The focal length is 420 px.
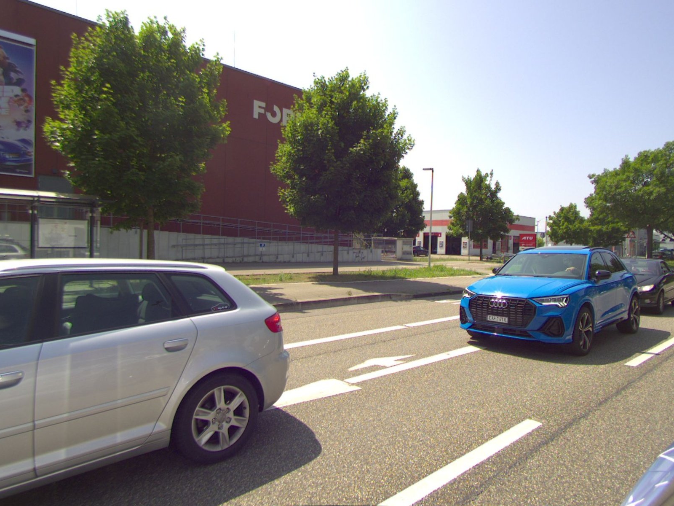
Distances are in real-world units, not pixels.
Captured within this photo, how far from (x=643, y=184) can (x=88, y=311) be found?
138 ft

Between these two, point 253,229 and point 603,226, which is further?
point 603,226

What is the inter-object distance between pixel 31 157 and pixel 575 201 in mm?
57936

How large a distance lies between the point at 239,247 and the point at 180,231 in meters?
3.53

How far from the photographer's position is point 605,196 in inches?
1459

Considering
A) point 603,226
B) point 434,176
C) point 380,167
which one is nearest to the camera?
point 380,167

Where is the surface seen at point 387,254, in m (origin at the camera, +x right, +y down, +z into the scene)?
(4.14, 0.12, 34.09)

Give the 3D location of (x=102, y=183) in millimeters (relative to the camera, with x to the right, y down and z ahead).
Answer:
(-6123, -1746, 10906)

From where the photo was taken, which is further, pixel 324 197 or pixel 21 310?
pixel 324 197

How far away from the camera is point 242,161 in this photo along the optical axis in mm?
27398

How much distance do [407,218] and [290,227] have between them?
14.4 metres

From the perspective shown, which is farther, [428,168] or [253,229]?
[253,229]

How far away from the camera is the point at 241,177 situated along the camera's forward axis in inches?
1081

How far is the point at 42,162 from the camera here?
67.1 ft

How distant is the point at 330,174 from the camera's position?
14.9 metres

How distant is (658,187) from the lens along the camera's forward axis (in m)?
33.2

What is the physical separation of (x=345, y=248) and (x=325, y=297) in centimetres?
2003

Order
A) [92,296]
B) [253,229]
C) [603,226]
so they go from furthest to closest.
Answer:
[603,226] > [253,229] > [92,296]

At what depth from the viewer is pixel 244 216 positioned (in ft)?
90.8

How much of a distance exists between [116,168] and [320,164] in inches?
301

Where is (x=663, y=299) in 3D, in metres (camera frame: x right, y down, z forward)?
(8.16, 1.11, 10.47)

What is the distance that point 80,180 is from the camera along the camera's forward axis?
1101 centimetres

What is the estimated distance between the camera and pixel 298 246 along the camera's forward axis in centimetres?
2856
